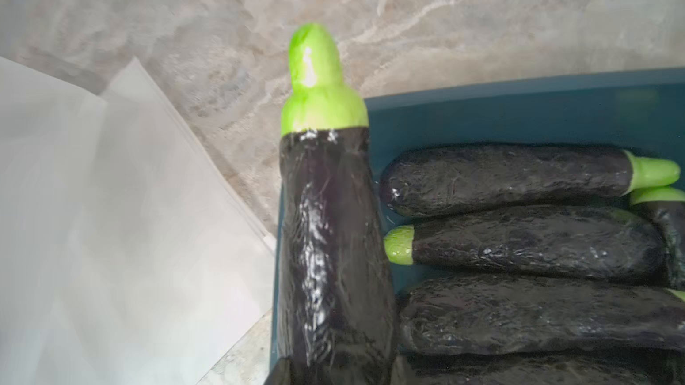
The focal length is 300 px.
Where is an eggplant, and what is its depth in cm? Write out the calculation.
Pixel: (452, 179)
Edges: (525, 145), (532, 203)
Apparent span = sqrt((532 - 525)^2 + (203 - 145)^2) = 58 px
Real span ≈ 3.4 cm
Depth = focal length * real span / apparent span = 300 * 3.4 / 58 = 17.6 cm
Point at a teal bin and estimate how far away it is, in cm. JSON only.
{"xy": [523, 113], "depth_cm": 16.3}
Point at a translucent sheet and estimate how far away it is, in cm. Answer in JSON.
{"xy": [13, 124], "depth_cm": 31.0}
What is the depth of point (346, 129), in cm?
8.6
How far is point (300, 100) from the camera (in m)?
0.090
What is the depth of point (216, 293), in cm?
23.2
